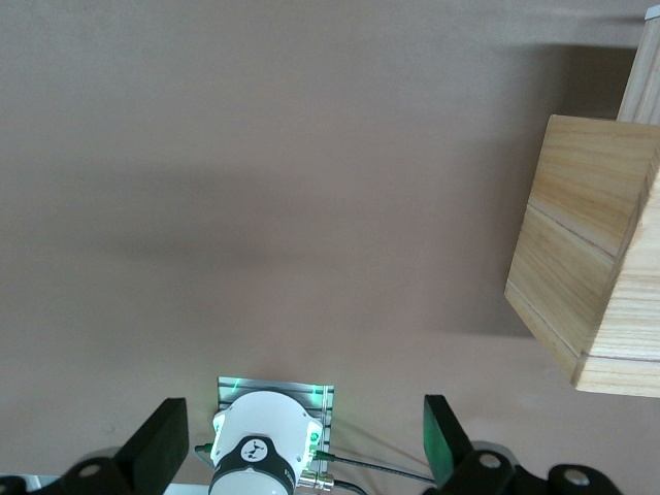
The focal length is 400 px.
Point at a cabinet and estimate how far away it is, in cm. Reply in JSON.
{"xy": [588, 268], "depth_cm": 39.1}
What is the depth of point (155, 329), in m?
0.618
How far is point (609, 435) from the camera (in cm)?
66.6
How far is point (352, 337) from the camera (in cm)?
61.2
